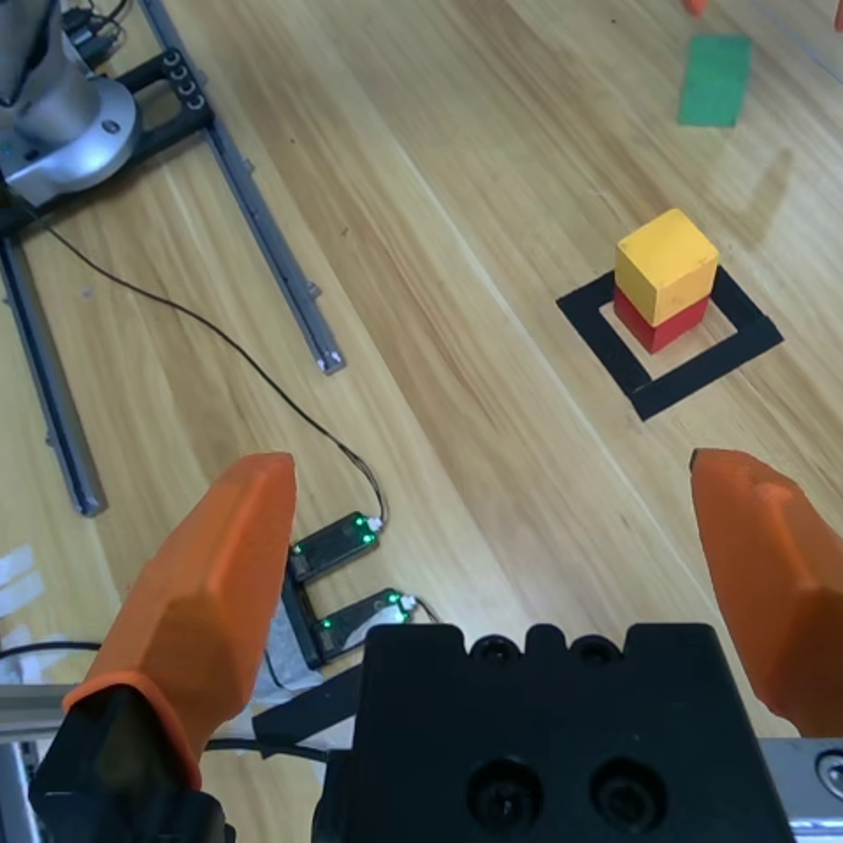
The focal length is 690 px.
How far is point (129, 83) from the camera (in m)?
0.563
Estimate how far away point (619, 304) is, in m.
0.429
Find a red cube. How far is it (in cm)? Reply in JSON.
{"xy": [675, 329], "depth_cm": 41.8}
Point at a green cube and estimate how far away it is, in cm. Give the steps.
Position in the image: (715, 81)
Edge pixels: (686, 75), (745, 85)
Span in pixels = √((745 - 686)² + (85 - 75)²) = 60 px
Physical span ≈ 3.8 cm
Depth = focal length × physical span / span in pixels = 690 × 3.8 / 60 = 43.7 cm
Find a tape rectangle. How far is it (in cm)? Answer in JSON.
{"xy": [670, 397], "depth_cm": 42.3}
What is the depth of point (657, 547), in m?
0.395
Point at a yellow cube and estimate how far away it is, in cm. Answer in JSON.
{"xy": [666, 260], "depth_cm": 36.5}
